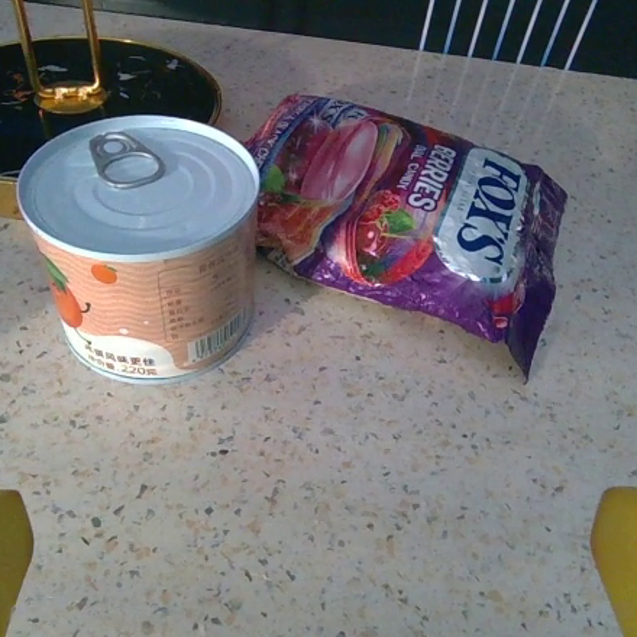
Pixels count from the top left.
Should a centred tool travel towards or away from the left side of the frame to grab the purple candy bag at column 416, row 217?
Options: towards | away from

away from

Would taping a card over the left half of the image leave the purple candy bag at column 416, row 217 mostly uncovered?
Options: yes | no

yes

